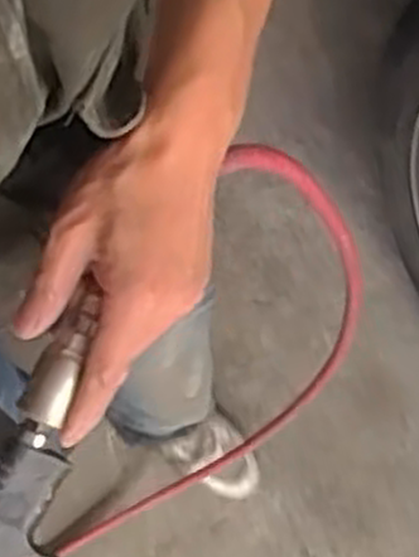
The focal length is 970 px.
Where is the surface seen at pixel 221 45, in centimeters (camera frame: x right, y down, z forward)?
(0.5, -10.2, 44.7)

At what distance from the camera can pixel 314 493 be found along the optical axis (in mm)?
1418

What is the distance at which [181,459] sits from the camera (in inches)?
53.77

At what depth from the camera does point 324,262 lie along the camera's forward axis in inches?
60.84

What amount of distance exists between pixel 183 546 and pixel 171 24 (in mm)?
1057

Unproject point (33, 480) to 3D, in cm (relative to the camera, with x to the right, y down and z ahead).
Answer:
(-8.8, 10.0, 47.1)

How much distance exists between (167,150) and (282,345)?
1068 millimetres

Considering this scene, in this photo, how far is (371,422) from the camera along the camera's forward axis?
146.0 centimetres

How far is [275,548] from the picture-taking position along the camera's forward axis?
4.550 ft

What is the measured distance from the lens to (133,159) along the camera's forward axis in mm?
447

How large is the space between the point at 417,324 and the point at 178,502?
465 mm

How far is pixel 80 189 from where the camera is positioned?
0.454 m

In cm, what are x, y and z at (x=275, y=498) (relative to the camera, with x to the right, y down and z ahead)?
(9.9, 32.8, 141.4)

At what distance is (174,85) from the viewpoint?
0.446 metres

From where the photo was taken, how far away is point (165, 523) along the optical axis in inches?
54.31
